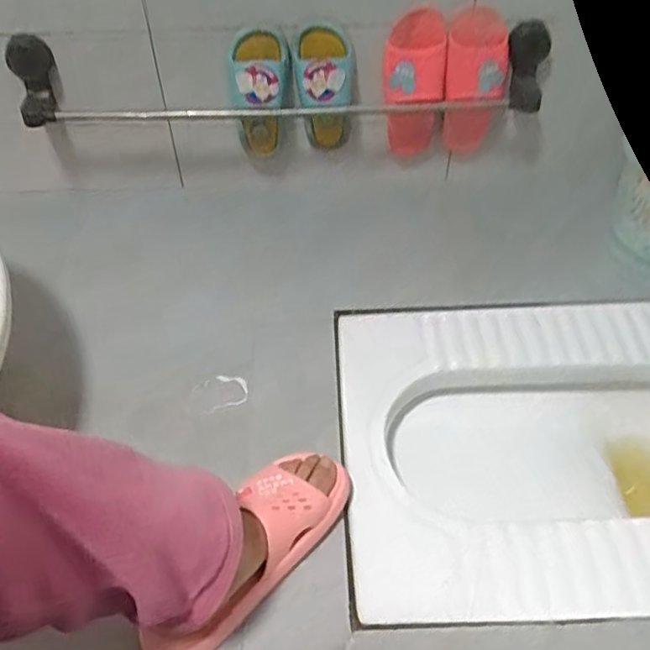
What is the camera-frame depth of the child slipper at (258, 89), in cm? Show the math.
Edges: (257, 27), (257, 156)
True size parallel to the image plane ≈ 18.8 cm
Apparent size = 156 - 27 = 129 px
Focal length ≈ 630 px
Depth = focal length × true size / apparent size = 630 × 18.8 / 129 = 91.8 cm
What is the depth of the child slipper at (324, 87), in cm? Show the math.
Edges: (319, 21), (335, 148)
True size parallel to the image plane ≈ 18.8 cm
Apparent size = √((335 - 319)² + (148 - 21)²) = 128 px
Depth = focal length × true size / apparent size = 630 × 18.8 / 128 = 92.5 cm
